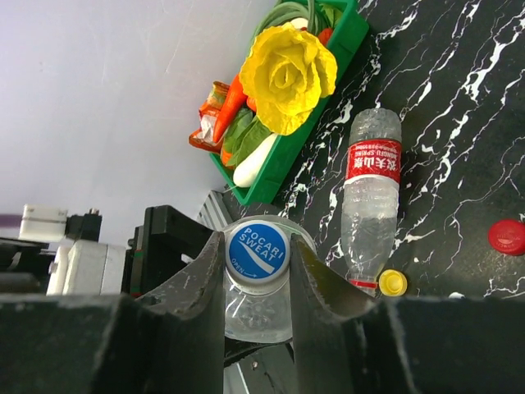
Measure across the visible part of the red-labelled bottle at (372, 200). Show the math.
True size ≈ 6.2 cm
Edge pixels: (344, 198), (398, 203)
Size in pixels = √((398 - 344)² + (203 - 198)²) = 54 px
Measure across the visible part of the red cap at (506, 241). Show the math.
True size ≈ 3.2 cm
Edge pixels: (506, 219), (506, 254)
Size in pixels = 254 - 219 = 35 px
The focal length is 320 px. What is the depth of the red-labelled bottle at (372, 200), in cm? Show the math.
Distance from the camera = focal length · true size / size in pixels = 320 · 6.2 / 54 = 36.7 cm
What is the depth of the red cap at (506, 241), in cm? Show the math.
Distance from the camera = focal length · true size / size in pixels = 320 · 3.2 / 35 = 29.3 cm
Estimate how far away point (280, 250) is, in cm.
13.4
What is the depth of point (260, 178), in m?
0.556
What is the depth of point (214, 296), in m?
0.084
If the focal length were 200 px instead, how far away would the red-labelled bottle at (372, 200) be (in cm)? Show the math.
Distance from the camera = focal length · true size / size in pixels = 200 · 6.2 / 54 = 23.0 cm
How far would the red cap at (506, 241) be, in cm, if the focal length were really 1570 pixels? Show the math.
Distance from the camera = focal length · true size / size in pixels = 1570 · 3.2 / 35 = 143.5 cm
